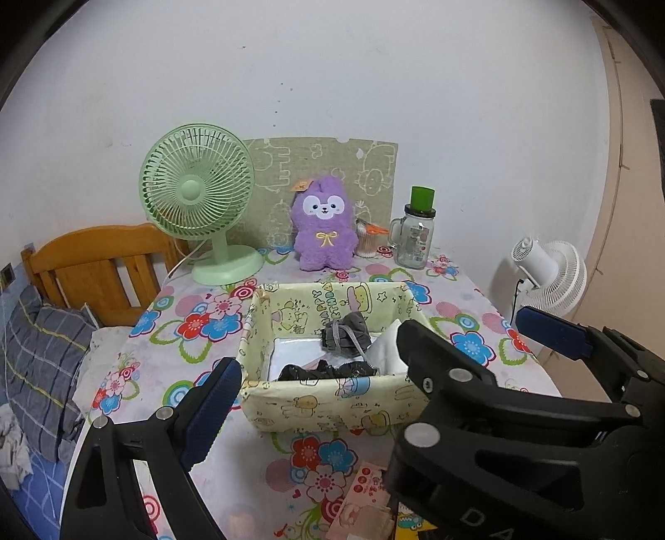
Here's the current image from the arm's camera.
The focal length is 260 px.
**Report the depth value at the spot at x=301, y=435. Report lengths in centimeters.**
24.6

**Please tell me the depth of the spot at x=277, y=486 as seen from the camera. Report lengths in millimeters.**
193

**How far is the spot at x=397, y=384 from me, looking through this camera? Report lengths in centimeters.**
20.4

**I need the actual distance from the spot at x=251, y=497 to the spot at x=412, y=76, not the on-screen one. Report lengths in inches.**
32.9

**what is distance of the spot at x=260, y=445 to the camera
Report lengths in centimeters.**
23.0

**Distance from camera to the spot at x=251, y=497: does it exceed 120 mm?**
Yes

